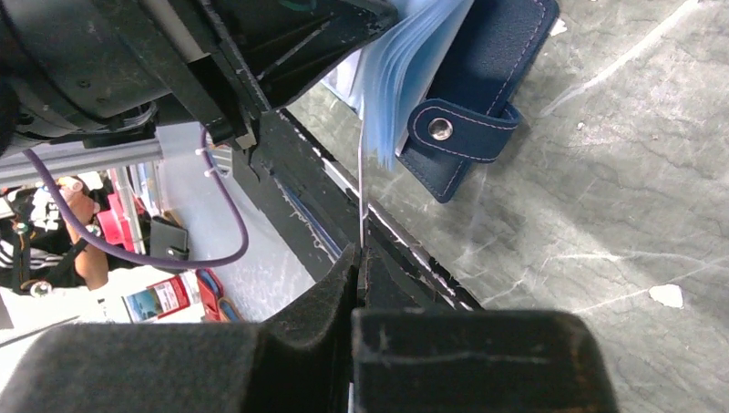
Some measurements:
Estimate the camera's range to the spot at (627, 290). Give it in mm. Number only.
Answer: 148
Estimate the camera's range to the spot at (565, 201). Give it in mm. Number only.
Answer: 158
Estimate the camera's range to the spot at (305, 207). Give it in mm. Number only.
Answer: 337
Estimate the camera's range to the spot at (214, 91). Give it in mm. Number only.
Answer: 155
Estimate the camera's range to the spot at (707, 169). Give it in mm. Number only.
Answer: 119
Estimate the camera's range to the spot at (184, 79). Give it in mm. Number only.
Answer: 141
